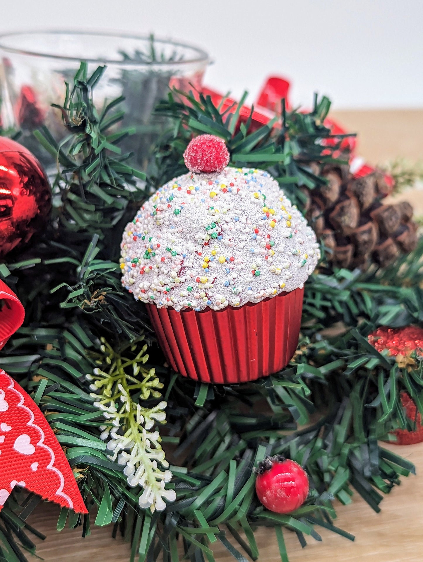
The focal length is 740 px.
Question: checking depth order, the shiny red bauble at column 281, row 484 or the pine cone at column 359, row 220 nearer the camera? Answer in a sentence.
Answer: Between the pine cone at column 359, row 220 and the shiny red bauble at column 281, row 484, the nearer to the camera turns out to be the shiny red bauble.

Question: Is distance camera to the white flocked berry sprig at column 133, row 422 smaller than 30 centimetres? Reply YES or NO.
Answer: YES

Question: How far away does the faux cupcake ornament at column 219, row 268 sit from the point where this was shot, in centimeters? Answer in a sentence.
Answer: Relative to the camera, the faux cupcake ornament at column 219, row 268 sits at a depth of 23.6 centimetres.

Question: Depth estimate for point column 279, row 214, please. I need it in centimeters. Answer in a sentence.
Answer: Point column 279, row 214 has a depth from the camera of 24.4 centimetres.

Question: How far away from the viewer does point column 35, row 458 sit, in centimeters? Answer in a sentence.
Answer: Point column 35, row 458 sits 21.6 centimetres from the camera.

